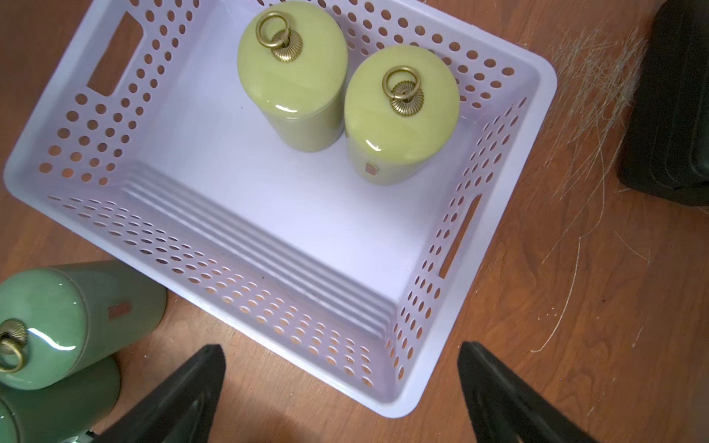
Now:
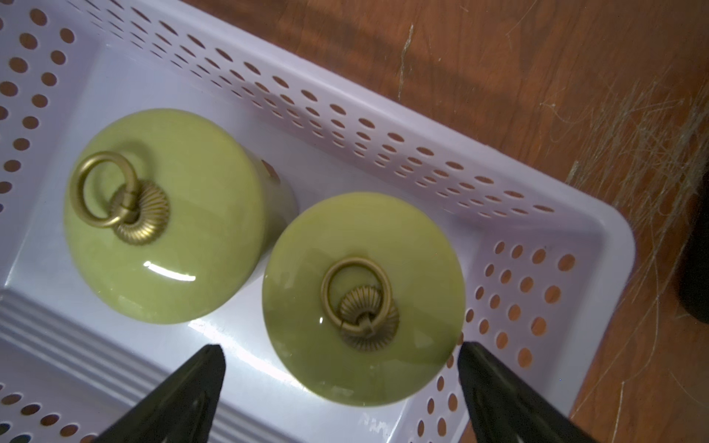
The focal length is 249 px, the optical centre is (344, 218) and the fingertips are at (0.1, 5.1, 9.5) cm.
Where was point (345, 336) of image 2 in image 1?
[393, 103]
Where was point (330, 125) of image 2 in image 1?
[377, 36]
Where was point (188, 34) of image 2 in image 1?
out of view
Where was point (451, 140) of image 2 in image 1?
[452, 22]
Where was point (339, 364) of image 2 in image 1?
[388, 125]
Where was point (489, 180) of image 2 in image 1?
[475, 53]
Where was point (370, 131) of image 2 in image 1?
[403, 31]
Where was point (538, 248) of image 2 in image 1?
[508, 108]
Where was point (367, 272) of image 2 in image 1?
[409, 75]
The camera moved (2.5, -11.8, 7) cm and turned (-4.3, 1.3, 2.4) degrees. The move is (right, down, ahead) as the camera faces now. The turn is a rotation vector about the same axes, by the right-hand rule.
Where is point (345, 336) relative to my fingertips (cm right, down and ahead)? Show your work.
In image 1: (393, 103)
Lens distortion: small, but non-square pixels can throw off triangulation
Estimated depth ~ 8.6 cm
Right of the camera ~ 0.0 cm
Down from the camera ~ 3.8 cm
From the fingertips = (right, down, depth) - fingertips = (0.0, 3.8, 8.6) - (0.1, 5.1, 9.5) = (-0.1, -1.3, -0.9) cm
Between the fingers? maybe
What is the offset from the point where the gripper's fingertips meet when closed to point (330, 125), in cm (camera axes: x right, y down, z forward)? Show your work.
In image 1: (377, 36)
Lens distortion: small, but non-square pixels can throw off triangulation
Estimated depth ~ 13.7 cm
Right of the camera ~ -0.7 cm
Down from the camera ~ -4.7 cm
From the fingertips = (right, down, depth) - fingertips = (-0.7, -4.7, 13.7) - (0.1, 5.1, 9.5) = (-0.8, -9.8, 4.2) cm
Between the fingers? no
